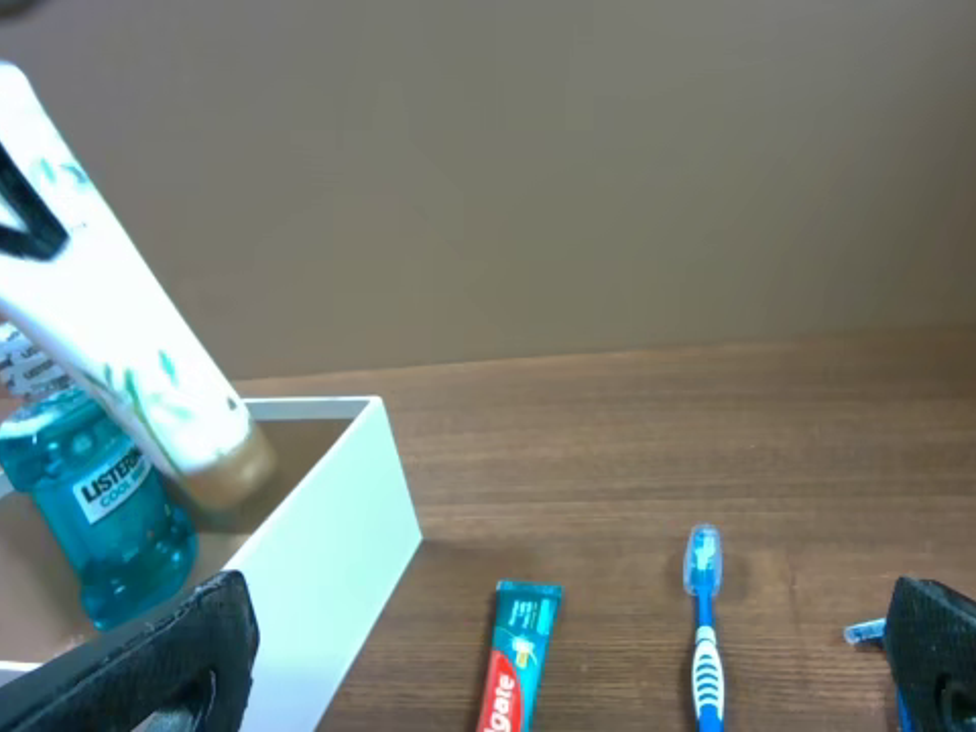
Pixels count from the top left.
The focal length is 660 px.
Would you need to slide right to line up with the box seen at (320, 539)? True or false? false
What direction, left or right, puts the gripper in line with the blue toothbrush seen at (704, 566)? right
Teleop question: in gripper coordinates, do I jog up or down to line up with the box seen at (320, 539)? down
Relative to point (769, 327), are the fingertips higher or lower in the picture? lower
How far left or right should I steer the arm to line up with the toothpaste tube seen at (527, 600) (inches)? left 1.3 inches
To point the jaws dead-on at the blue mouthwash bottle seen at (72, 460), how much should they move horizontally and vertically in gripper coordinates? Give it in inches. left 10.0 inches and down 4.1 inches
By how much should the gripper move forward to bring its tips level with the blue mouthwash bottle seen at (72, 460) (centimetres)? about 19.7 centimetres
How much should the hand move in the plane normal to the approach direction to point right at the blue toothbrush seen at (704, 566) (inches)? right 2.3 inches and down 6.3 inches
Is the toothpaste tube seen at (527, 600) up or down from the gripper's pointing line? down
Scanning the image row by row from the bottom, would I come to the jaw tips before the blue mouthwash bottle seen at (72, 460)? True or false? true
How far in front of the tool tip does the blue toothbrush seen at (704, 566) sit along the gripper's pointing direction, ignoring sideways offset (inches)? about 7.4 inches
